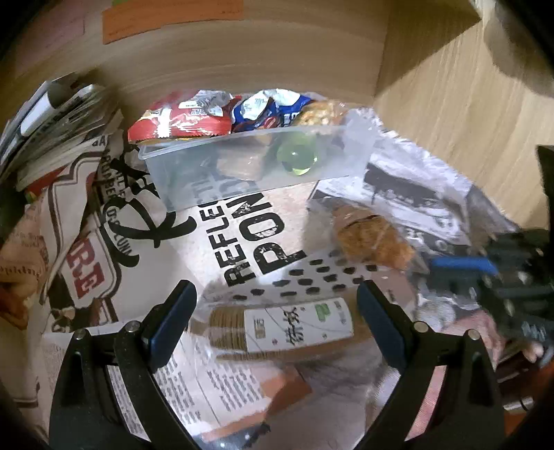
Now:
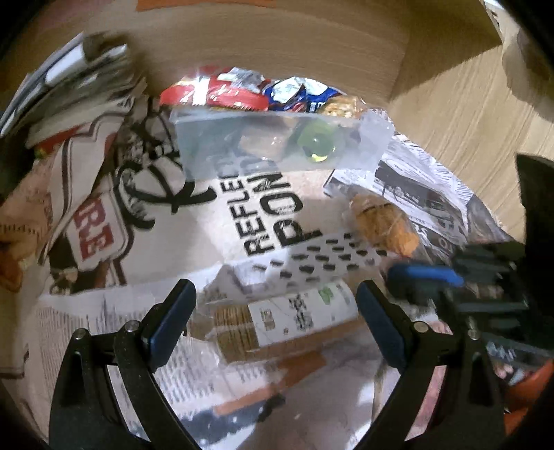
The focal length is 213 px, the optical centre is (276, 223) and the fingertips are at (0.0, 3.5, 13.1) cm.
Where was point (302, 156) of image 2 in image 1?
[283, 172]
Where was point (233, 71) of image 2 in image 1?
[198, 95]
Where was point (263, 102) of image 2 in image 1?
[227, 125]
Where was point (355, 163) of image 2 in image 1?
[342, 170]
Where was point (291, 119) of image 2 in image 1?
[265, 136]
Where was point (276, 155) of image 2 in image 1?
[254, 174]
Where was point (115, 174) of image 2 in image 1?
[101, 212]
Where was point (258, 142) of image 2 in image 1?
[235, 163]
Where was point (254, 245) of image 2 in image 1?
[234, 274]
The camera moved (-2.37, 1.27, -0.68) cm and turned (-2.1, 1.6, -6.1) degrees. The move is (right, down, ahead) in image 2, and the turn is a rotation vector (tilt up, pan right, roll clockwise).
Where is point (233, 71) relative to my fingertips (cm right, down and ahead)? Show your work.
Match in image 1: (198, 95)
Lens distortion: too large to triangulate
Depth: about 17.6 cm
Right of the camera: about -4.4 cm
Down from the camera: about -15.7 cm
Offset = (right, down, depth) - fingertips = (-4.4, -15.7, 17.6) - (0.0, 3.5, 13.1) = (-4.4, -19.2, 4.5) cm
If I closed now, would that point be between the fingertips? no
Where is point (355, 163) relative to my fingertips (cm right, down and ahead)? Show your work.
Match in image 1: (342, 170)
Lens distortion: too large to triangulate
Depth: about 26.1 cm
Right of the camera: about 10.5 cm
Down from the camera: about -7.9 cm
Offset = (right, down, depth) - fingertips = (10.5, -7.9, 26.1) - (0.0, 3.5, 13.1) = (10.5, -11.4, 13.0) cm
If I closed now, would that point be between the fingertips? no
